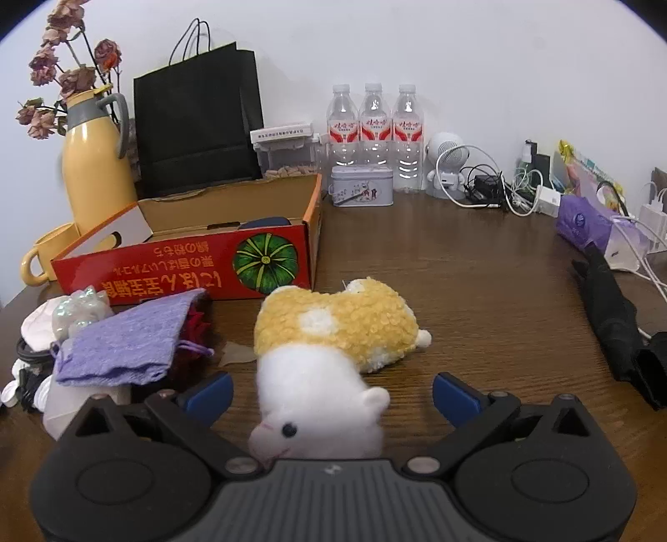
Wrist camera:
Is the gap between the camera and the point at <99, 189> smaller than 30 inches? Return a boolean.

True

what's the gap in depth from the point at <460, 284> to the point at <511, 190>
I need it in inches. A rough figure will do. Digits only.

8

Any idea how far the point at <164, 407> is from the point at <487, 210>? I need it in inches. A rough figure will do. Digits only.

22

